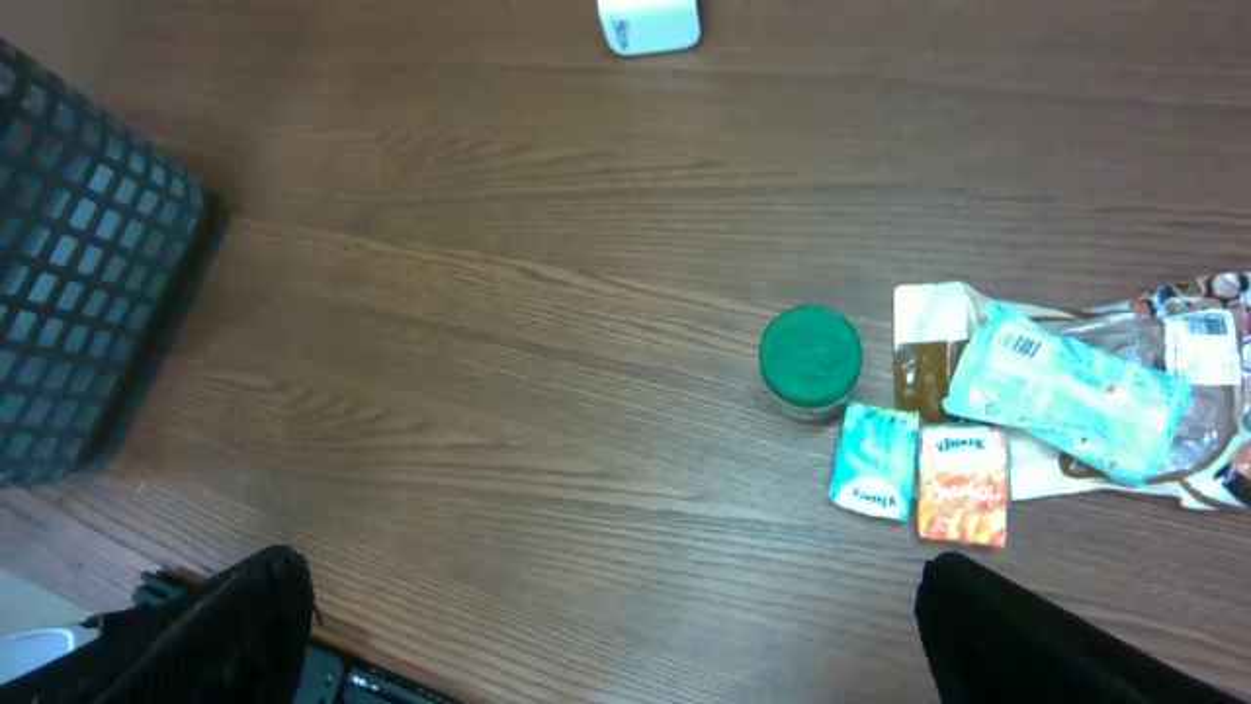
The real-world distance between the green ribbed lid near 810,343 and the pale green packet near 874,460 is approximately 9.6 centimeters.
